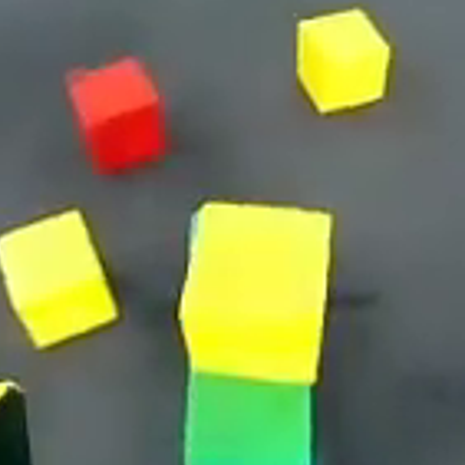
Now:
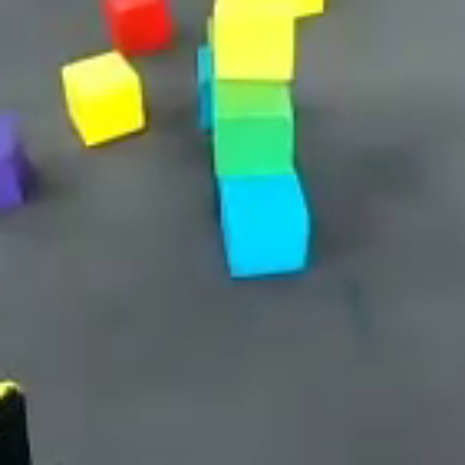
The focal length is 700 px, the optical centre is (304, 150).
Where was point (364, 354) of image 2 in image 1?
out of view
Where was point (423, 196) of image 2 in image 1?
out of view
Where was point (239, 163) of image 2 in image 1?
out of view
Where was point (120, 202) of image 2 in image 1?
[77, 458]
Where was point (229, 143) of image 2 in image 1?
out of view
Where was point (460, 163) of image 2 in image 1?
out of view
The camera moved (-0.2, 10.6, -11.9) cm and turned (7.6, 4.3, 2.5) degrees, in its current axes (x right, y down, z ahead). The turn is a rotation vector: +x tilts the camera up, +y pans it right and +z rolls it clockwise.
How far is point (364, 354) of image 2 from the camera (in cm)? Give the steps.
Match in image 1: out of view, so can't triangulate
Estimated depth ~ 24.6 cm
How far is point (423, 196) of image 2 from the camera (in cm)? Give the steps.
Match in image 1: out of view, so can't triangulate
Estimated depth ~ 31.3 cm
